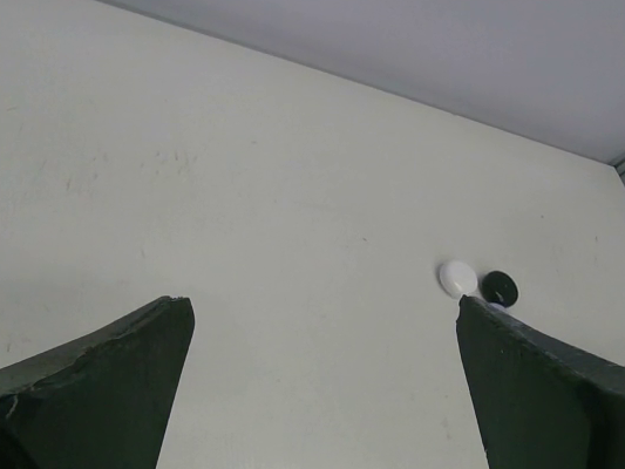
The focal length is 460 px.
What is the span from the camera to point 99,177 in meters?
0.451

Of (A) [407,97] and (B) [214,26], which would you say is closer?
(B) [214,26]

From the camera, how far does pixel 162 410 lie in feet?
0.411

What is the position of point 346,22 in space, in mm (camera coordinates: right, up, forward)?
(48, 299, 656)

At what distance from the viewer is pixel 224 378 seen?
0.394 meters

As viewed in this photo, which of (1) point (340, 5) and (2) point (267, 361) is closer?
(2) point (267, 361)

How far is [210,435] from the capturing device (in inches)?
14.36

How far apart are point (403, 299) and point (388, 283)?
0.083 feet

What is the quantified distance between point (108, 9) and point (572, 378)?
26.08 inches

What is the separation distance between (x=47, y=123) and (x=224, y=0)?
0.295m

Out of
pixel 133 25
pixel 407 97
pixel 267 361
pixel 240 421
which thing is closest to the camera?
pixel 240 421

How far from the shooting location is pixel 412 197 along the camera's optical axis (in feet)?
2.026

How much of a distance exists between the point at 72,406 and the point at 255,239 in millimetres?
402

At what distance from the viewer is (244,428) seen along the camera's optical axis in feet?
1.238

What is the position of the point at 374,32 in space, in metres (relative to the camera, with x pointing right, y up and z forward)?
(0.090, 0.292, 0.670)

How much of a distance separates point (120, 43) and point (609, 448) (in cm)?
62.3

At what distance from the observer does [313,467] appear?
381mm

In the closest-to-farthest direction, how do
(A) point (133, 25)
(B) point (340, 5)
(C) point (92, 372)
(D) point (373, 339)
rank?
(C) point (92, 372) < (D) point (373, 339) < (A) point (133, 25) < (B) point (340, 5)

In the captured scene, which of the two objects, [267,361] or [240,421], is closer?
[240,421]

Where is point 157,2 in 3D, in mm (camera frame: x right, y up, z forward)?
(-205, 307, 618)

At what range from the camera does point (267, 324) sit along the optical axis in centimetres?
43.7

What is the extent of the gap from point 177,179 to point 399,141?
0.336m

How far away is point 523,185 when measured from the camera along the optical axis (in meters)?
0.743
